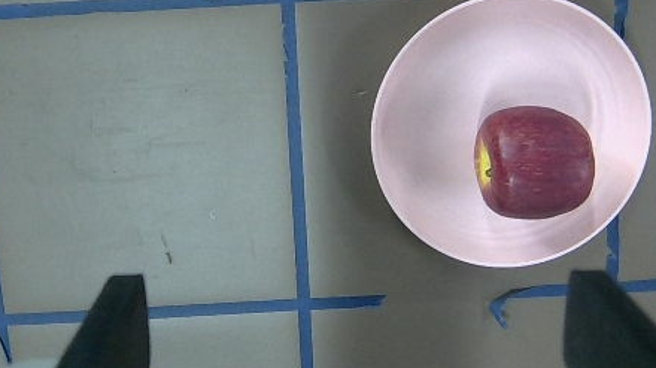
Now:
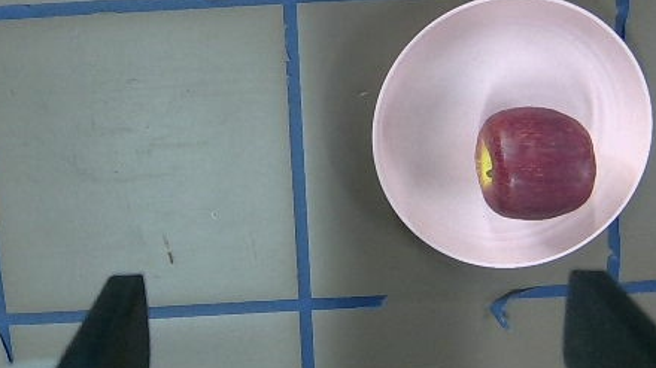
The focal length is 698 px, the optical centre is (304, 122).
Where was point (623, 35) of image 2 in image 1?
[623, 33]
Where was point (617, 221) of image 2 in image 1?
[617, 220]
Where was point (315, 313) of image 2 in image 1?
[314, 313]
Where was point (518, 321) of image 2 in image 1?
[517, 320]
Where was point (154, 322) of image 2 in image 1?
[153, 322]
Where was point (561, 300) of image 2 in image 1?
[560, 299]
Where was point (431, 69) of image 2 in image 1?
[430, 68]
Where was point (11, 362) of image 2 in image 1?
[10, 362]
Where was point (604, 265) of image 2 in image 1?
[603, 265]
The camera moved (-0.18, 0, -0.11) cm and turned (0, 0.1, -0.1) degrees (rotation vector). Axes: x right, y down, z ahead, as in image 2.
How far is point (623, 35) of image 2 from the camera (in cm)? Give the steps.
Match in image 1: (623, 33)
Lens distortion: small
Without the rotation = (623, 33) rotated by (0, -0.1, 0.1) degrees = (622, 34)
Disparity in x = 622 - 623 = -1 px, too small to triangulate
Depth ~ 50.6 cm
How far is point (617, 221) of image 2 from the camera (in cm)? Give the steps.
Match in image 1: (617, 220)
Lens distortion: small
Without the rotation = (617, 220) rotated by (0, -0.1, 0.1) degrees = (615, 220)
Disparity in x = 615 - 617 = -2 px, too small to triangulate
Depth ~ 53.0 cm
